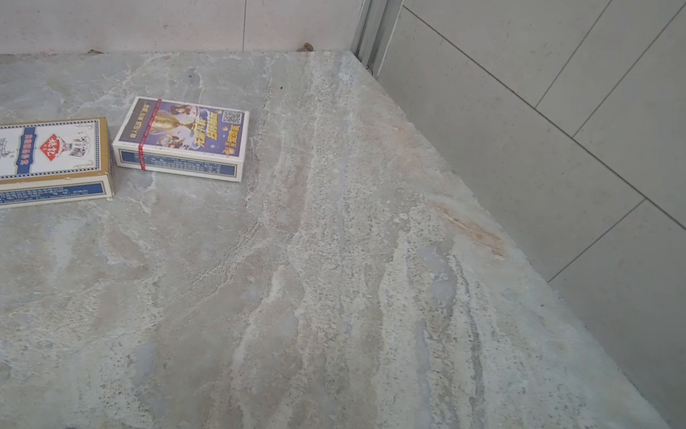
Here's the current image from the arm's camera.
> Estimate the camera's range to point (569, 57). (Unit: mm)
Looks like 307 millimeters.
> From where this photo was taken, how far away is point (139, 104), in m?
Close to 0.259 meters.
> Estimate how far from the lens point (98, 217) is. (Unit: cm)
Close to 20.6 centimeters.
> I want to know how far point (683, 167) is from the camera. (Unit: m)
About 0.261 meters from the camera.
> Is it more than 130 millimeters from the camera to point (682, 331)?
yep
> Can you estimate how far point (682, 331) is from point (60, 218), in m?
approx 0.386 meters
